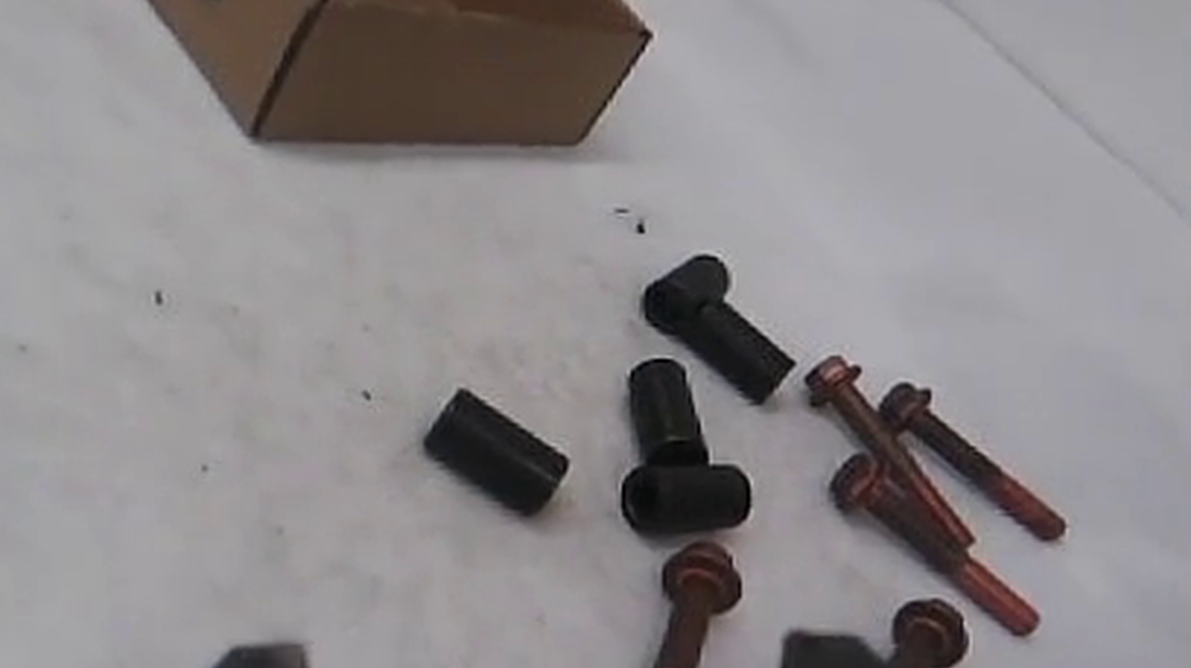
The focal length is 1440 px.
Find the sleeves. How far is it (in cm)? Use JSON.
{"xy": [494, 450], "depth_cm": 34.5}
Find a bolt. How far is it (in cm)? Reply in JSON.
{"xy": [675, 657], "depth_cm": 33.0}
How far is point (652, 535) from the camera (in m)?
0.373
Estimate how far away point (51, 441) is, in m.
0.294
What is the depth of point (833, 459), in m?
0.453
